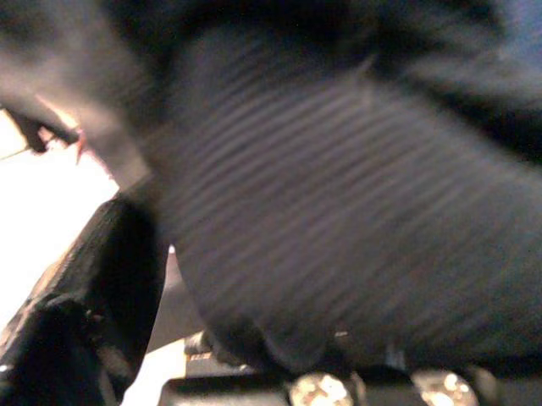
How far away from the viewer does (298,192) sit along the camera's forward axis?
2.17 inches

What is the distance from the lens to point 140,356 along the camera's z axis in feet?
0.217

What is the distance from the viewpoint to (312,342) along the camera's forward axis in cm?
5.8

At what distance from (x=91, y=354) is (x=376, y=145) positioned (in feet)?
0.192

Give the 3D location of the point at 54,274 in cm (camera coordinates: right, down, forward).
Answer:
(-3.7, 1.3, 5.9)

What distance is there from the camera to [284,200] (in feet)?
0.181

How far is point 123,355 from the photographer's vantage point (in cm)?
6.2

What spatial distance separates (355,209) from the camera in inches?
2.15

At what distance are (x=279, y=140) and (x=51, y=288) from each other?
0.044 m

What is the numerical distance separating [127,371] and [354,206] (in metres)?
0.051

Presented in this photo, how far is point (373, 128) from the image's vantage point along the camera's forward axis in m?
0.055

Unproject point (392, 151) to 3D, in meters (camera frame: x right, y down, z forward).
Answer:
(0.019, -0.007, 0.054)

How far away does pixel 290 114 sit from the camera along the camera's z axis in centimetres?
5.5

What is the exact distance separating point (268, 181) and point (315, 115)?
13 mm

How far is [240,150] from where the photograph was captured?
0.180 feet

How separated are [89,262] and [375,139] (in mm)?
54

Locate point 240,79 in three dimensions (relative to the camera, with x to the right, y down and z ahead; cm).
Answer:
(-0.5, -1.9, 5.6)
